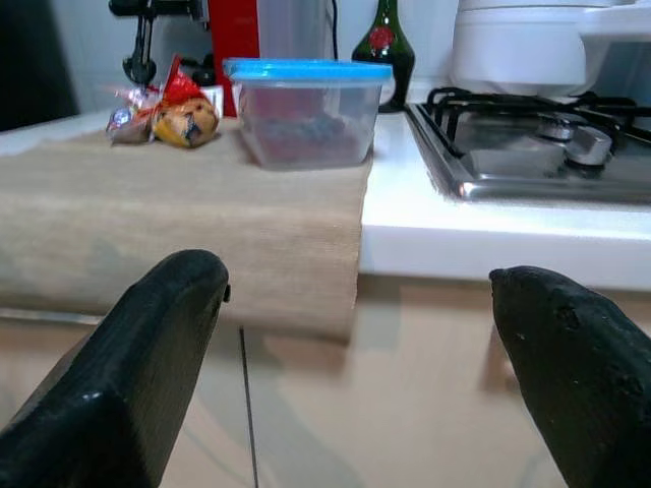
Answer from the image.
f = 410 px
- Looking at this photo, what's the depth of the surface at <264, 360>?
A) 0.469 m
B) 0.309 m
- B) 0.309 m
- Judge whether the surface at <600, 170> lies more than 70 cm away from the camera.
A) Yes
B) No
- B) No
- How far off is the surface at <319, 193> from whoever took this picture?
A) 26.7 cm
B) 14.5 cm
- A) 26.7 cm
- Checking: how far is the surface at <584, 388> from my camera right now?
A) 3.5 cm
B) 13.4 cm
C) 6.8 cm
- C) 6.8 cm
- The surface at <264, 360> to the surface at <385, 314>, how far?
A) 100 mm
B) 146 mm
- A) 100 mm
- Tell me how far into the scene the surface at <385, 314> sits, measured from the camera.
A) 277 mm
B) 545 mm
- A) 277 mm
